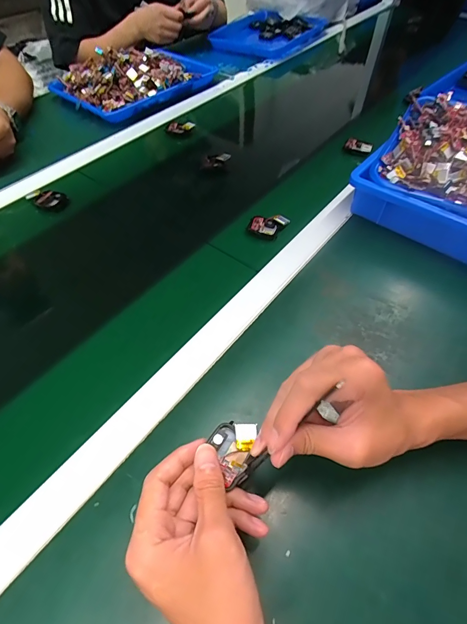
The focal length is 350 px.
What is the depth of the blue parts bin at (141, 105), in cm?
81.4
